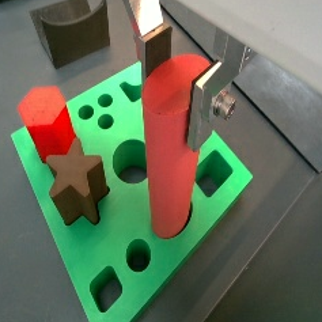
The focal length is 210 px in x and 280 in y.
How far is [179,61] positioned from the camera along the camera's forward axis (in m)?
0.143

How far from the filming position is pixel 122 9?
0.520 meters

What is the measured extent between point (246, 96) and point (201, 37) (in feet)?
0.479

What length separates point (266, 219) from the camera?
1.027 feet

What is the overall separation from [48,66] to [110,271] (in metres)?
0.334

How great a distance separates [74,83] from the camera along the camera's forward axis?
15.61 inches

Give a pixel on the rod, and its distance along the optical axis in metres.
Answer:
(171, 146), 0.137 metres

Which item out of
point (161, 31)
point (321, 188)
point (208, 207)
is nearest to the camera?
point (161, 31)

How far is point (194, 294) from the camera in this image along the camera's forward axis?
0.859 ft

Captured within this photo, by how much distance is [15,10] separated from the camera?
1.563ft

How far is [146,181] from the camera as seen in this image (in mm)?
265

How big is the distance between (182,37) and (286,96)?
243 millimetres

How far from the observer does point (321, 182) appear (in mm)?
318

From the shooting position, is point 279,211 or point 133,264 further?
point 279,211

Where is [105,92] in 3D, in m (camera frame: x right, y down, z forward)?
(-0.085, -0.078, 0.323)

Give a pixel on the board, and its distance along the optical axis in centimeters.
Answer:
(230, 186), 27.3 centimeters

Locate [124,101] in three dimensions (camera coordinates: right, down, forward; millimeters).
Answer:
(-55, -67, 319)

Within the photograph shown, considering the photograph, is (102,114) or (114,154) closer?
(114,154)

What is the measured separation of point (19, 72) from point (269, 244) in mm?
475
